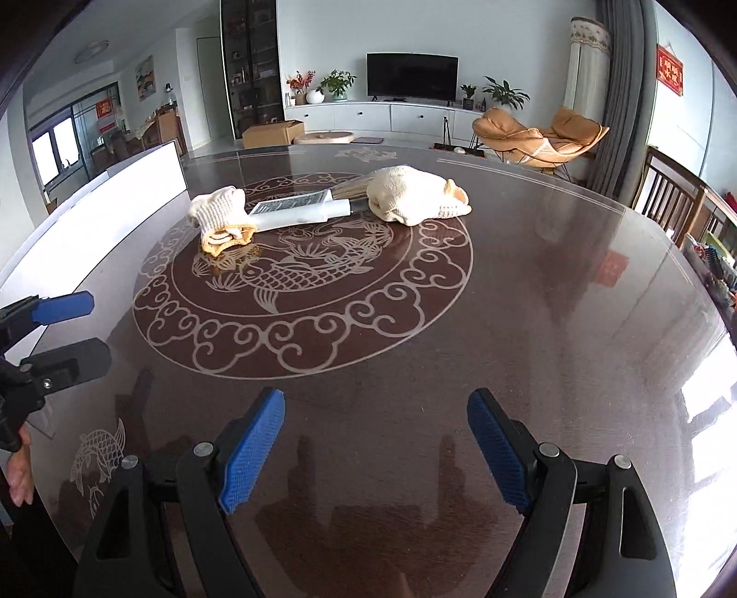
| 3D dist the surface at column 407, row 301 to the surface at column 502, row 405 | 9 centimetres |
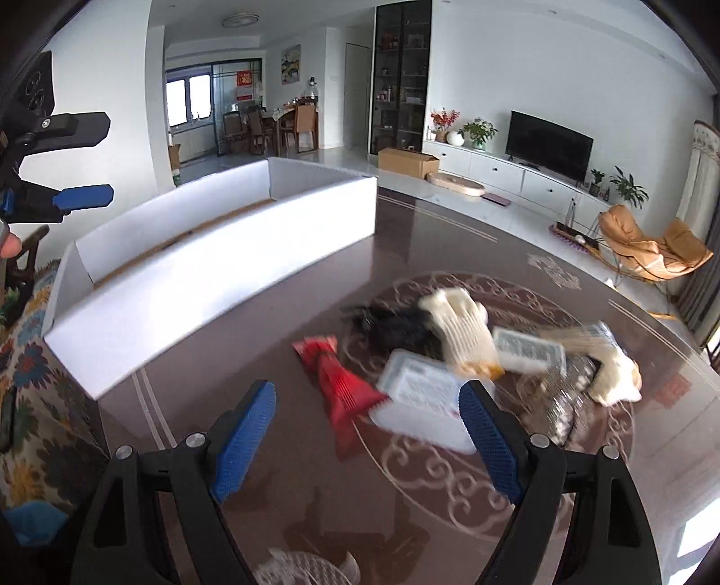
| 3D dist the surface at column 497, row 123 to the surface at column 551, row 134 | 58 centimetres |
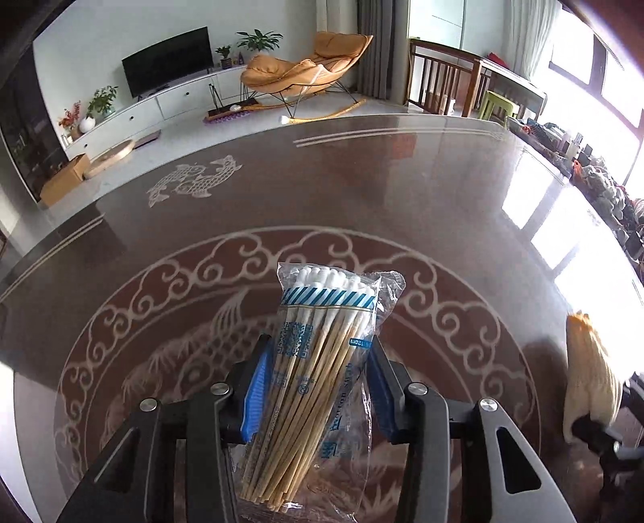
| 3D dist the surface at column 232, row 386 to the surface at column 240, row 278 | 9 centimetres |
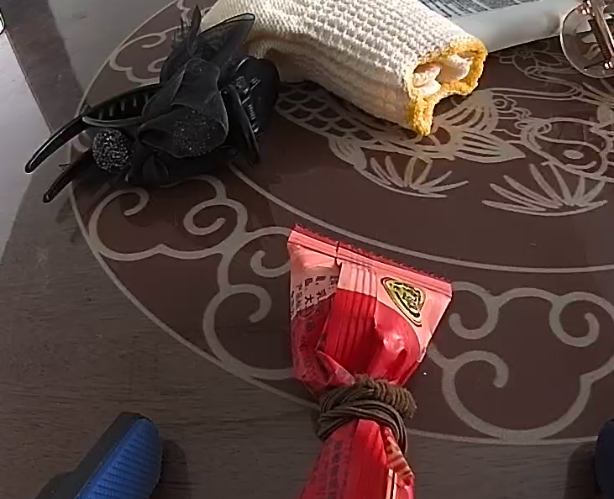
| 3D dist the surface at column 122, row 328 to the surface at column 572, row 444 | 12 centimetres |
